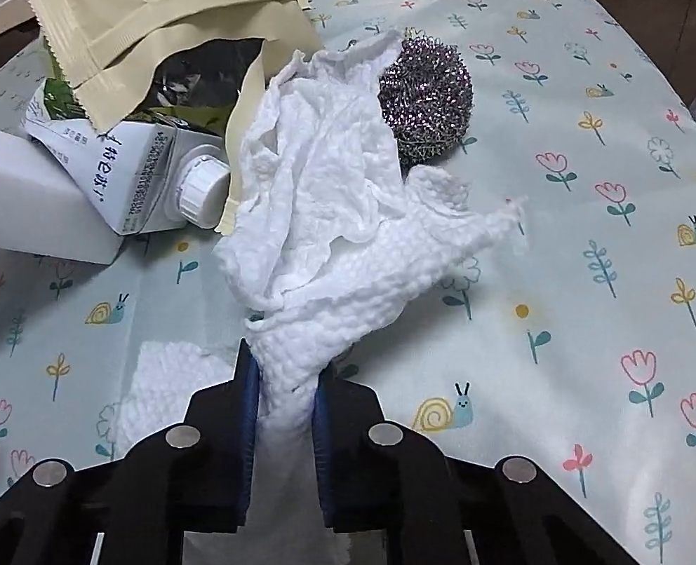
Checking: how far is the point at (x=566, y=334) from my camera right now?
roughly 13.7 centimetres
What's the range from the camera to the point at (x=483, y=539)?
roughly 6.9 centimetres
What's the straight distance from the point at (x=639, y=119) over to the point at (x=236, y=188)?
roughly 21.0 centimetres
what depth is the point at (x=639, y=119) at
roughly 18.4 centimetres
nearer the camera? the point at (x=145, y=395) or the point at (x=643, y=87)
the point at (x=145, y=395)
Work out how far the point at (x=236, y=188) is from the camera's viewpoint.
roughly 15.7 centimetres
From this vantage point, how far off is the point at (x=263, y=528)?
roughly 10.9 centimetres
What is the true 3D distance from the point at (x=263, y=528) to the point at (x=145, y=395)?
roughly 6.3 centimetres
